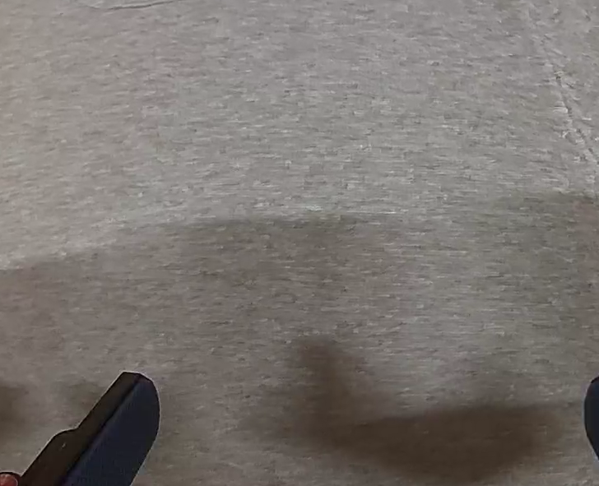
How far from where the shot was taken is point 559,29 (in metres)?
0.177

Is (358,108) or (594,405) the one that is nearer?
(594,405)

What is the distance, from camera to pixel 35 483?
75 mm

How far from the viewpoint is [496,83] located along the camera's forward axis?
18.0 cm

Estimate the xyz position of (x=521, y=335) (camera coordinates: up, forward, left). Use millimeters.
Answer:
(-33, 165, -78)

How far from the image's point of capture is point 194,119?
0.656ft

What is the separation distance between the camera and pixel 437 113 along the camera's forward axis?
0.183 metres

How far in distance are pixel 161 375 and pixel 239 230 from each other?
6.5 cm

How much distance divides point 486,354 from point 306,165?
3.77 inches

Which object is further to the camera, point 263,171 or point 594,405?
point 263,171

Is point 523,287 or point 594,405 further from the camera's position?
point 523,287

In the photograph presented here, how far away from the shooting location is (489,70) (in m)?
0.181

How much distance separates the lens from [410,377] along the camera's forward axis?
17.4 centimetres

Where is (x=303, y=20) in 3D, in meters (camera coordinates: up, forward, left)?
(0.093, 0.199, 0.001)

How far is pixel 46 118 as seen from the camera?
8.50 inches

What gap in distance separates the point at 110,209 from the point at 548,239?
172 mm

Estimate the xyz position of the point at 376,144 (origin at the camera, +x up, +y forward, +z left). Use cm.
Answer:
(3.7, 18.6, -2.8)

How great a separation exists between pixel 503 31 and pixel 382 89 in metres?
0.058

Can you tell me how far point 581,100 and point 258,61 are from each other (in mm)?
131

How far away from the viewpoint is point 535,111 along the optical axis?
0.175 m

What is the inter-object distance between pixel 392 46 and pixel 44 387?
20.5 cm
